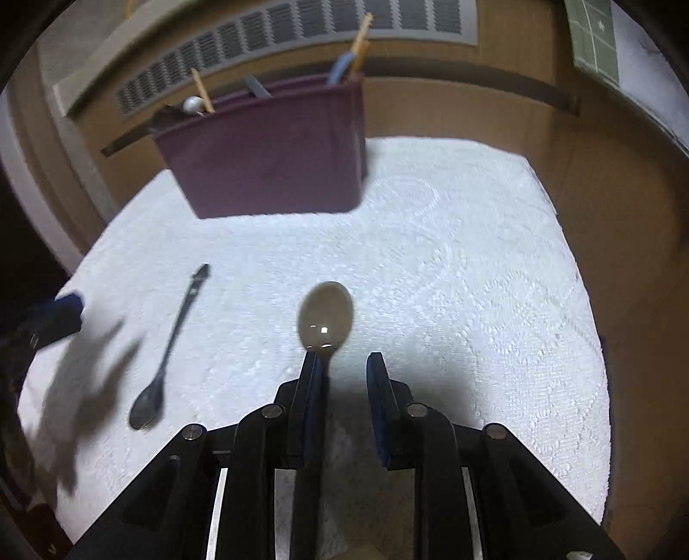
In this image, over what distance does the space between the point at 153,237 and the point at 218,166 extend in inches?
5.18

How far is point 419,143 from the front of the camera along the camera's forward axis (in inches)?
10.83

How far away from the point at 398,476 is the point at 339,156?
0.196 metres

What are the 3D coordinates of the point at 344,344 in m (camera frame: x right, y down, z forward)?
(0.001, 0.028, 0.141)

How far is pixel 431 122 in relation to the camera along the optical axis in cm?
26.3

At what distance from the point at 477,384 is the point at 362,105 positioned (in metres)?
0.220

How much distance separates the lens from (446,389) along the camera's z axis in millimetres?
119

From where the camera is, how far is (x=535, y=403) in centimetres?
10.3

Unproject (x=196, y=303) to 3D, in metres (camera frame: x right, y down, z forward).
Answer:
(-0.108, 0.008, 0.173)

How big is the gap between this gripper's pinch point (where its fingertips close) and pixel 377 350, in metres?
0.019

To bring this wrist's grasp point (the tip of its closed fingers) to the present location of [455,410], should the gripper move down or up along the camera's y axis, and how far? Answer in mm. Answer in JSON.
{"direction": "down", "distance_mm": 21}

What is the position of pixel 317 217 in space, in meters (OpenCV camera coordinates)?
(-0.021, -0.061, 0.212)

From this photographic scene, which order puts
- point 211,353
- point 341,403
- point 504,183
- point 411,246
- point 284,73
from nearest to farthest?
point 341,403 < point 211,353 < point 411,246 < point 504,183 < point 284,73

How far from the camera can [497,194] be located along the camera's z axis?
0.203 metres

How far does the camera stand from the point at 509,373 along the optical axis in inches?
4.58

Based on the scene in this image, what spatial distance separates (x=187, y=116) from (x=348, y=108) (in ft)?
0.588

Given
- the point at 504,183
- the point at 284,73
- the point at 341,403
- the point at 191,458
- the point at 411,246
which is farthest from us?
the point at 284,73

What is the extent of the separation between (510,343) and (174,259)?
0.271 m

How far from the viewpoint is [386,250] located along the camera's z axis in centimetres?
17.9

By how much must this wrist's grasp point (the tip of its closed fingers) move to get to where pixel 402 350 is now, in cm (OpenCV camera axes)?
(3.0, -0.6, 0.6)

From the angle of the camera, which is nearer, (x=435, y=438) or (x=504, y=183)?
(x=435, y=438)

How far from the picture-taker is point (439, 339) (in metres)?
0.135

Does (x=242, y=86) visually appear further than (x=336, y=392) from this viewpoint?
Yes

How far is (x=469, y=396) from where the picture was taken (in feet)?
0.375

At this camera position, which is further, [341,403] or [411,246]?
[411,246]

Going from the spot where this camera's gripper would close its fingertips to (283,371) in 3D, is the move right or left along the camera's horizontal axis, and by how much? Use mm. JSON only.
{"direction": "left", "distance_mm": 33}

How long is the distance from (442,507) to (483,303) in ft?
0.414
